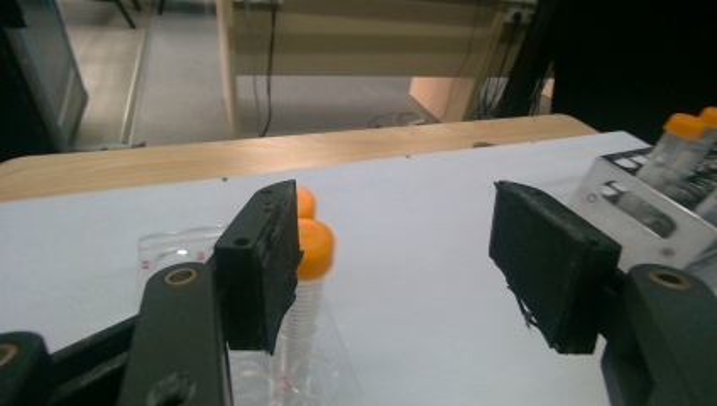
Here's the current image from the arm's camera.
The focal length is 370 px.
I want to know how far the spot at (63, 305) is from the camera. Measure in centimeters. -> ~22.5 centimeters
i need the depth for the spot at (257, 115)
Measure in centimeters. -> ~175.4 centimeters
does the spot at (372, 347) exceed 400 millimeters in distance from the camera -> no
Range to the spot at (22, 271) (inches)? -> ~9.5 inches
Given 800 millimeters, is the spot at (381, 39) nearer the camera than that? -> no
